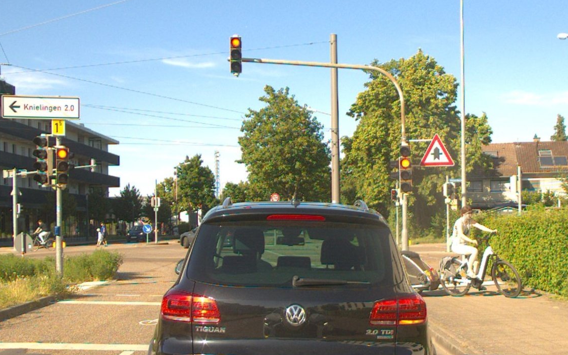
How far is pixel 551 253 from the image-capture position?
15.8 meters

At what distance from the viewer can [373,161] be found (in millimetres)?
51050

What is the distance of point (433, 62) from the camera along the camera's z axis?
5237 centimetres

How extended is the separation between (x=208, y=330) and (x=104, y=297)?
12881 mm

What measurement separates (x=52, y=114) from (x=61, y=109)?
0.77ft

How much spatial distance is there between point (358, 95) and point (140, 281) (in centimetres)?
3121

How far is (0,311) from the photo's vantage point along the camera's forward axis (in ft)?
42.0

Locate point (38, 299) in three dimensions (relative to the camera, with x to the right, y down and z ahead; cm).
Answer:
(-445, 211, 1485)

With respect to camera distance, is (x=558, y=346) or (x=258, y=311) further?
(x=558, y=346)

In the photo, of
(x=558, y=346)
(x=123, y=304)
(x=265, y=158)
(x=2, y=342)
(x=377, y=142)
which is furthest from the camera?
(x=265, y=158)

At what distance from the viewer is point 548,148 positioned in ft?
246

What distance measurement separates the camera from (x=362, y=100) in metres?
52.1

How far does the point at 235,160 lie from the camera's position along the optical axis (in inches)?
2766

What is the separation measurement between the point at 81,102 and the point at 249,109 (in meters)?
49.8

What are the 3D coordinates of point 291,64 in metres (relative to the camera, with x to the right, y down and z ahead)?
(0.18, -2.57, 19.72)

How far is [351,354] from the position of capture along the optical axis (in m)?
4.50

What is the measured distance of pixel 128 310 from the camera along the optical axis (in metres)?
14.2

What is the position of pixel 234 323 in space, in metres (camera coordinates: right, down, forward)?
(-0.29, 0.81, 4.70)

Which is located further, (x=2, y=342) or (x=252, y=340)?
(x=2, y=342)

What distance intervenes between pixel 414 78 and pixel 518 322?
4017 cm

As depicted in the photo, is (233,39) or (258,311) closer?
(258,311)

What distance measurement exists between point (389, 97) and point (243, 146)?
22.3 metres

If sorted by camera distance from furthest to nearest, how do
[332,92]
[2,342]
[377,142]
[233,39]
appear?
[332,92] → [377,142] → [233,39] → [2,342]
